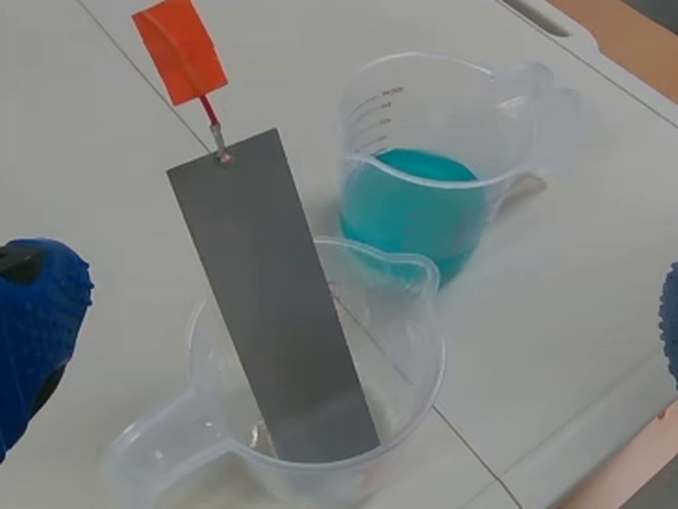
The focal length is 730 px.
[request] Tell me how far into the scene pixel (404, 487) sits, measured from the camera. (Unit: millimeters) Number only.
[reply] 321
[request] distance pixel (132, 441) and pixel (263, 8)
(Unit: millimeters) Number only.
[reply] 332
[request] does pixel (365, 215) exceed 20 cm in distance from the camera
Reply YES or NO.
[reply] YES
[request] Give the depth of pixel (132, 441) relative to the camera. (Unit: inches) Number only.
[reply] 12.6
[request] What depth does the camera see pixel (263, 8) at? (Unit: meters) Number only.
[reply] 0.522
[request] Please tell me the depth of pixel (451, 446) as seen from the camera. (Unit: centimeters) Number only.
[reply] 33.4
